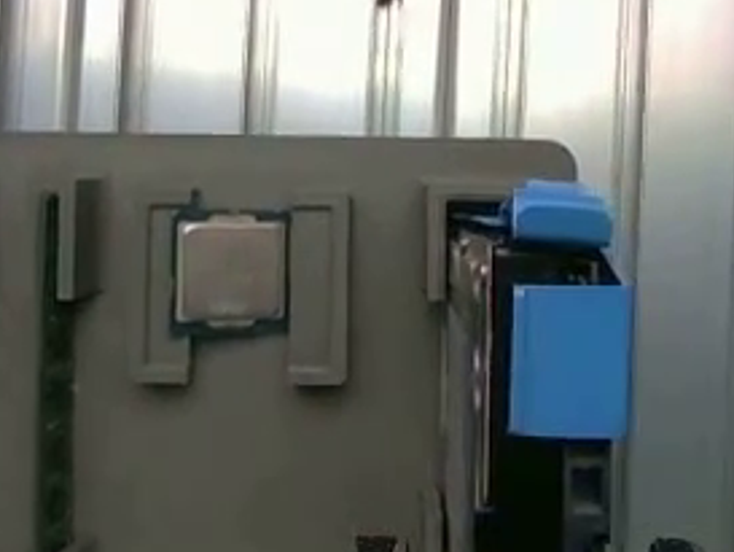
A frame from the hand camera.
If this photo were mirrored left to right, would the part of the grey holder tray @ (227, 504) end up on the left half?
Answer: no
If the robot turns its camera a little to the left, does the disk move toward the middle of the view?
Answer: no
Considering only the processor chip @ (232, 267) and the disk, is the processor chip @ (232, 267) in the foreground or the background?
Answer: the background
Suppose we store range-from-camera for the processor chip @ (232, 267) and the disk. Which gets the minimum of the two ranges, the processor chip @ (232, 267) or the disk?
Answer: the disk
Looking at this photo, which side of the processor chip @ (232, 267) holds the disk, left or right?
Answer: right
